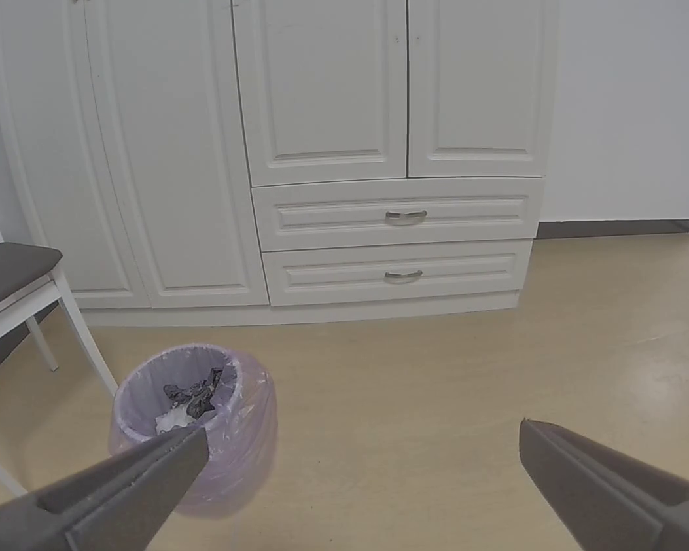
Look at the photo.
From the lens, the spot at pixel x=655, y=120 is about 1214 millimeters away.
The distance separating the spot at pixel x=655, y=120 and the spot at pixel x=204, y=372 is roughly 2151 millimeters.
Of the spot at pixel x=300, y=108 and the spot at pixel x=510, y=317, the camera is farther from the spot at pixel x=510, y=317.
The estimated depth of the spot at pixel x=636, y=302 from the camera is 1027 millimeters.
Of the spot at pixel x=64, y=434 and the spot at pixel x=581, y=104, nearest the camera position is the spot at pixel x=64, y=434.
The estimated distance from the spot at pixel x=64, y=434 to the spot at pixel x=636, y=302 is 1872 millimeters.
